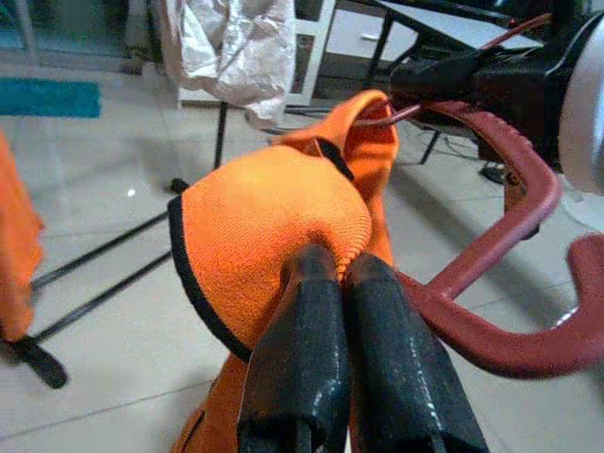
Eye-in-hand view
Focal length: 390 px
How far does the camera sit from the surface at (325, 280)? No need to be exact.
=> about 7 cm
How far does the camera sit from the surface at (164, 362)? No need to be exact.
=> about 83 cm
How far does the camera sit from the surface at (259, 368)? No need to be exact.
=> about 6 cm
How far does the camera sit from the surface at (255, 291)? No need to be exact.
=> about 11 cm
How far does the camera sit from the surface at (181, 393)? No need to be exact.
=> about 80 cm
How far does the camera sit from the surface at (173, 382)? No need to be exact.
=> about 81 cm
